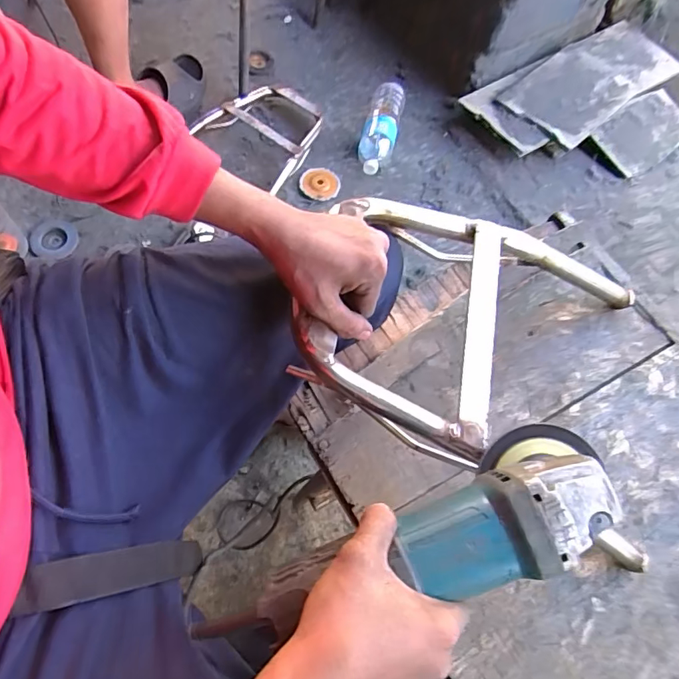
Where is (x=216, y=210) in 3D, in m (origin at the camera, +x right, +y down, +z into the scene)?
(-0.093, -0.092, 0.351)

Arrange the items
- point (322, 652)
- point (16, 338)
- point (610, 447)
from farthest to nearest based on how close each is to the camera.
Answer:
point (610, 447)
point (16, 338)
point (322, 652)

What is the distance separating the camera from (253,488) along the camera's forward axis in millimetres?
821

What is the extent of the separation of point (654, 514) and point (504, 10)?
1053mm

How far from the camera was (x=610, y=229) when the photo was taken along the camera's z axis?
115.9 cm

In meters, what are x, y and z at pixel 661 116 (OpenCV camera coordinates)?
(0.732, -0.505, 1.292)

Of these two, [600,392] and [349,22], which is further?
[349,22]

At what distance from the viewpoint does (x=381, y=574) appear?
0.273 meters

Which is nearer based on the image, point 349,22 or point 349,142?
point 349,142

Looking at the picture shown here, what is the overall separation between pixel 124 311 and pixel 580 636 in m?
0.488

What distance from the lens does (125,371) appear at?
1.199 feet

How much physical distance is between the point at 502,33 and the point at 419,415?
3.598 ft

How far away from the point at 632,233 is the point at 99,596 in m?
1.242

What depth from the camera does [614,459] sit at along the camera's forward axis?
1.710 ft

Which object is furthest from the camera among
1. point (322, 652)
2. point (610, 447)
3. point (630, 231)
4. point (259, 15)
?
point (259, 15)

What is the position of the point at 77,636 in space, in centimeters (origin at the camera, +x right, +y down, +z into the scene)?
(-18.0, 20.4, 28.5)

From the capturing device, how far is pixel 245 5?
1025mm

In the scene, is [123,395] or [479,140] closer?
[123,395]

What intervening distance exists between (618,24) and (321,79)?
74.5 centimetres

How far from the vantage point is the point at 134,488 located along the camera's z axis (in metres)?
0.352

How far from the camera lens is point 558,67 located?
4.168 feet

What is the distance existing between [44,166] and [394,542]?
34.0 cm

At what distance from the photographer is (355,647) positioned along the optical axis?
0.809 feet
